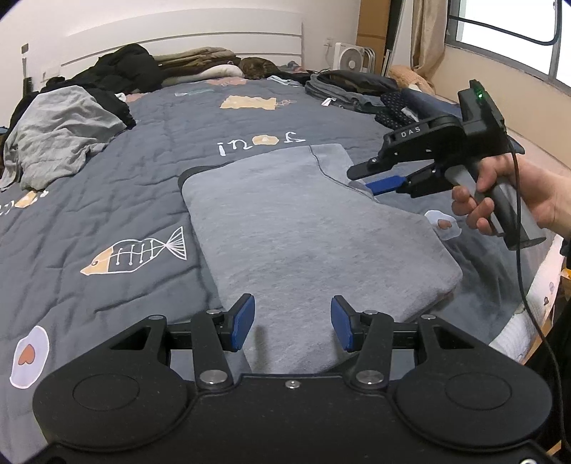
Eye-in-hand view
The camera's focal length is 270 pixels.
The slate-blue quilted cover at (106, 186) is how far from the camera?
36.9 centimetres from the camera.
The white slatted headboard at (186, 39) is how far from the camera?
124.8 centimetres from the camera.
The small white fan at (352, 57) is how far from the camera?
163.1 centimetres from the camera.
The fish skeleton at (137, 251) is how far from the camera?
27.0 centimetres from the camera.
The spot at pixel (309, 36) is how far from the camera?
164.7 centimetres from the camera.
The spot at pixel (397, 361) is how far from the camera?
19.4 centimetres from the camera.
